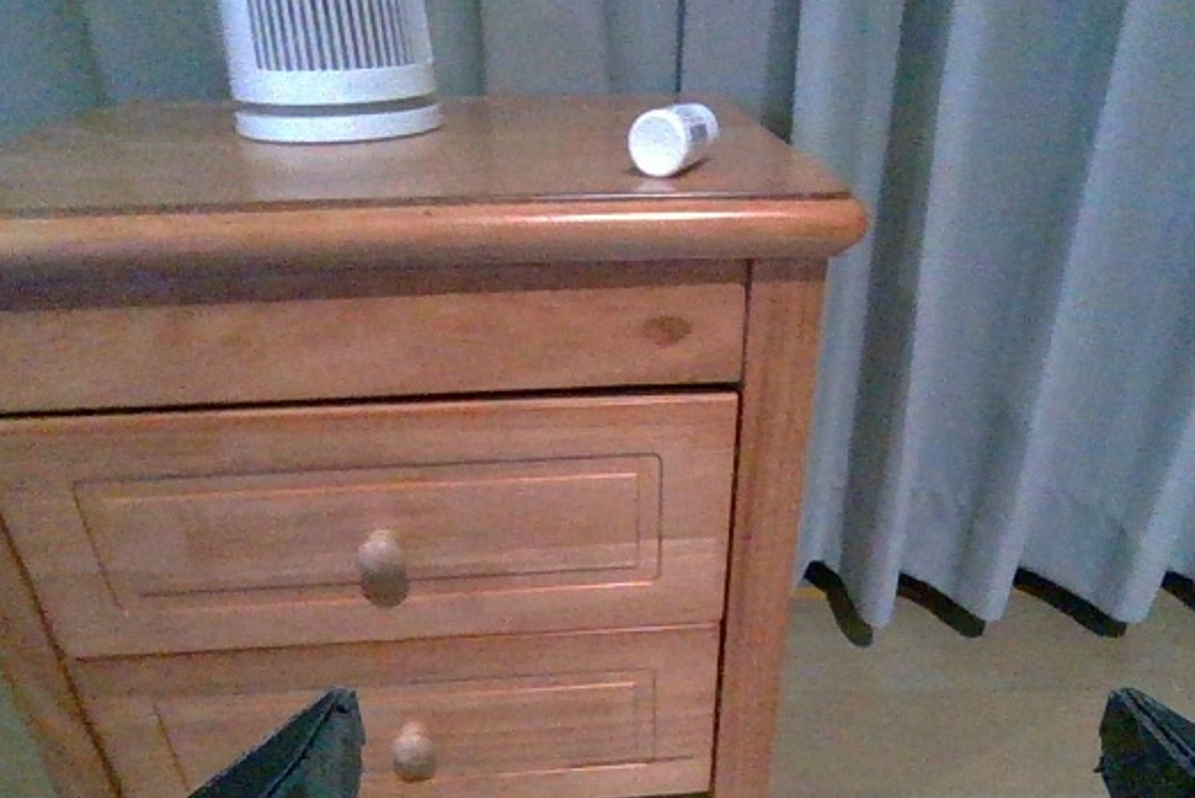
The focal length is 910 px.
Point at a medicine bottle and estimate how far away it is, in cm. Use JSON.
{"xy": [672, 140], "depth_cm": 42.8}
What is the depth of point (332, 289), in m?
0.41
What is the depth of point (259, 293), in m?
0.41
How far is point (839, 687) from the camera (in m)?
0.89
